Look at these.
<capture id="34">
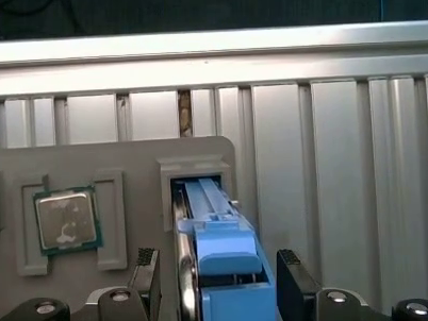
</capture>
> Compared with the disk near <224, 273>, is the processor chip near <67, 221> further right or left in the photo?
left
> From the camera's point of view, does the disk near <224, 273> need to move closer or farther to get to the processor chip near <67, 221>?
farther
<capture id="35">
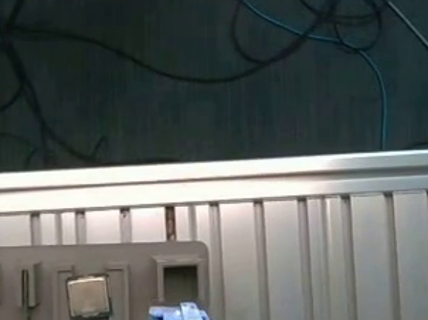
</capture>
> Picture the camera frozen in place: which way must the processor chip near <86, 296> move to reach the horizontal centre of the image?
right
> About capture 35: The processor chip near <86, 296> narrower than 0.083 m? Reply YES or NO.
YES
